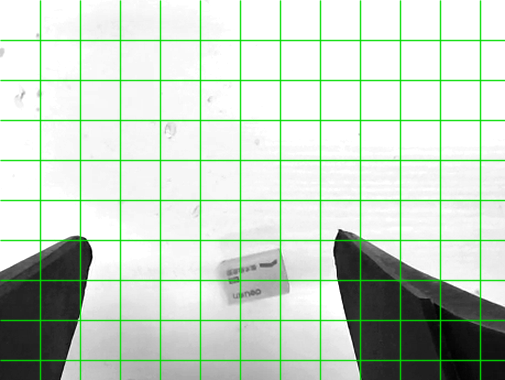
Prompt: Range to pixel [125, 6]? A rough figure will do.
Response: roughly 23 cm

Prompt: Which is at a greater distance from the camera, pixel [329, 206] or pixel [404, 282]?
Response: pixel [329, 206]

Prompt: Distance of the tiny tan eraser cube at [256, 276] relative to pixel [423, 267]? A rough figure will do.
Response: roughly 9 cm

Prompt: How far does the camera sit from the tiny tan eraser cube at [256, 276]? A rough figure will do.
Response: roughly 22 cm

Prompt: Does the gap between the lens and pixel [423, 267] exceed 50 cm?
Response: no

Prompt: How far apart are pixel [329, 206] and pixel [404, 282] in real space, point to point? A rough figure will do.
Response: roughly 13 cm

